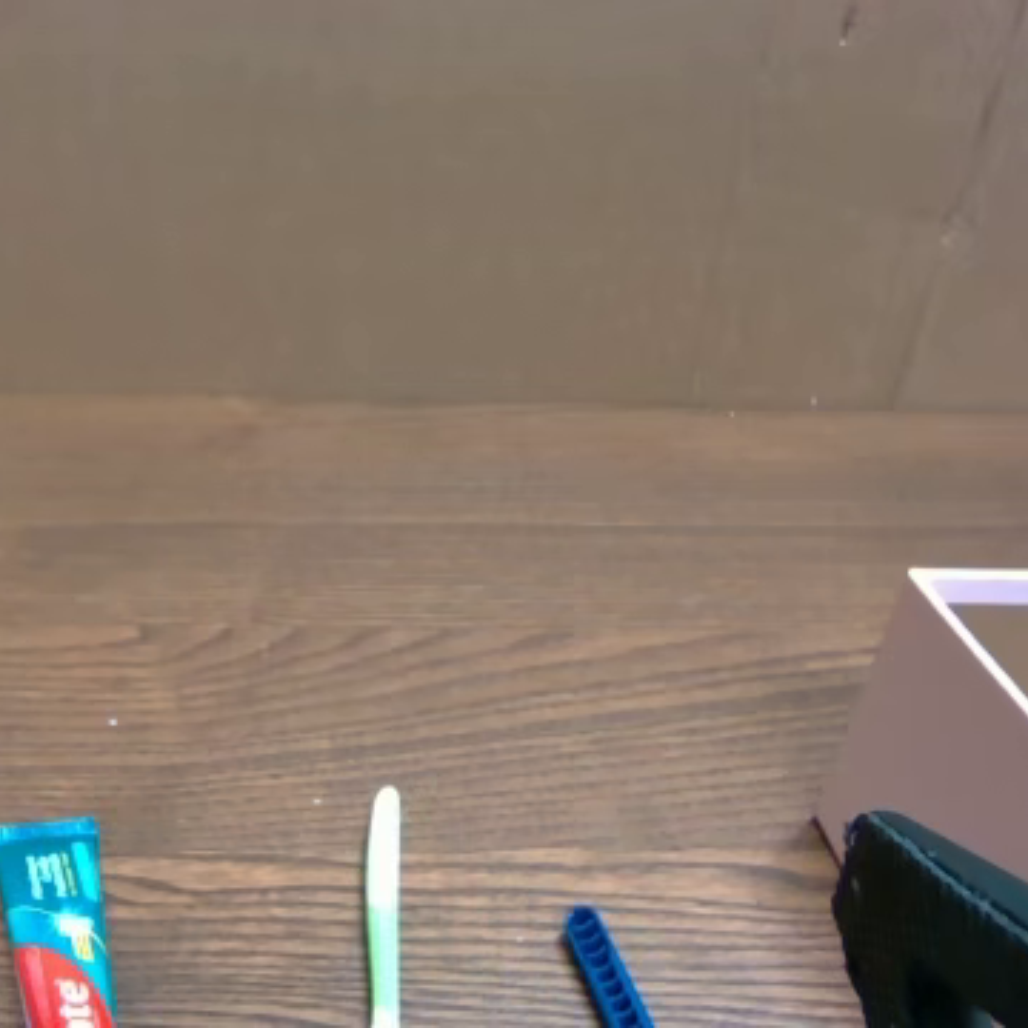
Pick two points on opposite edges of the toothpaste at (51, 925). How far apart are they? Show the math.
Physical span ~ 2.4 cm
Edges: (11, 930), (102, 921)
Apparent span = sqrt((102 - 11)**2 + (930 - 921)**2) = 91 px
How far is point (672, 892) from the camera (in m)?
0.29
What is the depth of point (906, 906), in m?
0.08
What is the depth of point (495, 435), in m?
0.57
